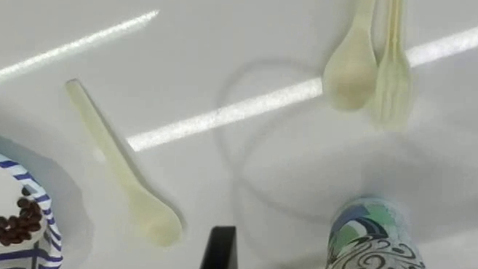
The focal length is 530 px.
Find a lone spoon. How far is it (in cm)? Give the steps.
Position in the image: (126, 180)
Edge pixels: (79, 115), (172, 243)
Apparent size = sqrt((172 - 79)**2 + (243 - 115)**2) = 158 px
Physical size ~ 12.3 cm
Depth = focal length * physical size / apparent size = 530 * 12.3 / 158 = 41.3 cm
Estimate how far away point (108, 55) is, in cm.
36.3
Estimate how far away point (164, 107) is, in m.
0.382
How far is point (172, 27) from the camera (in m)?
0.351
